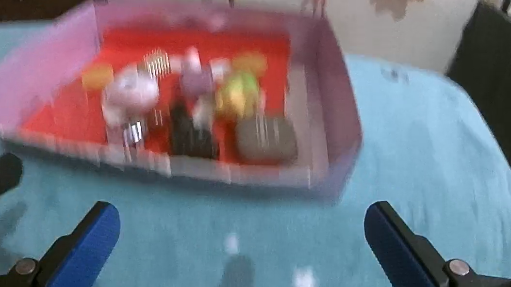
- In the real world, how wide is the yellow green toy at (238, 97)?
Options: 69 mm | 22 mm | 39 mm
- 39 mm
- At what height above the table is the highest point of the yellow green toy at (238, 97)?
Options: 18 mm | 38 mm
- 38 mm
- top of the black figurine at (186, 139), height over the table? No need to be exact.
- 22 mm
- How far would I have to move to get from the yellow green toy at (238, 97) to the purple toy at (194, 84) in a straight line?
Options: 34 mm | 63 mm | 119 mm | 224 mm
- 63 mm
